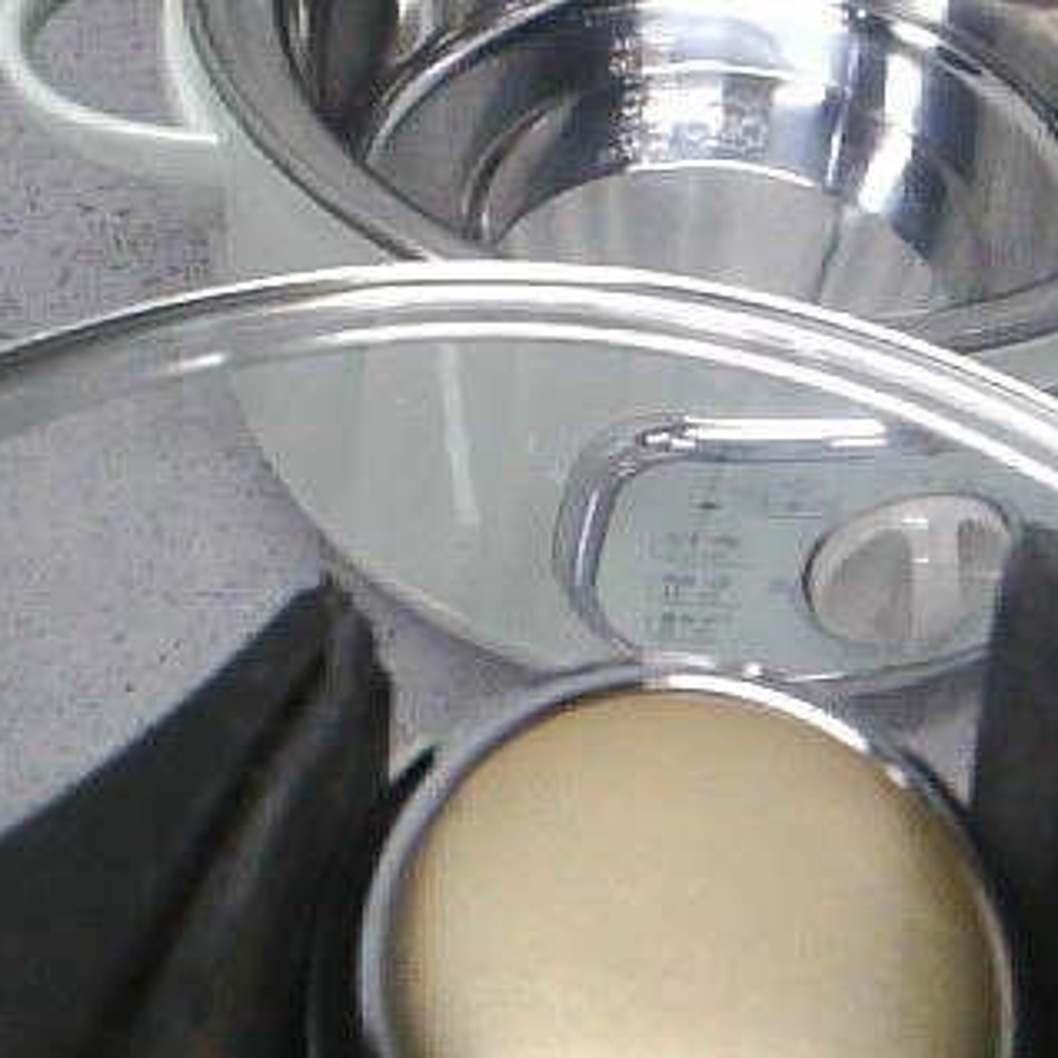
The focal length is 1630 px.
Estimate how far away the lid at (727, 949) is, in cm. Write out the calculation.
Physical span ≈ 3.8 cm
Opposite edges: (357, 949), (1009, 949)
Span in pixels = 1009 − 357 = 652 px
Distance from the camera = focal length × physical span / span in pixels = 1630 × 3.8 / 652 = 9.5 cm
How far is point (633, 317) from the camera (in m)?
0.20
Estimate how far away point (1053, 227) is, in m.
0.41
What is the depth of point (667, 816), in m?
0.10
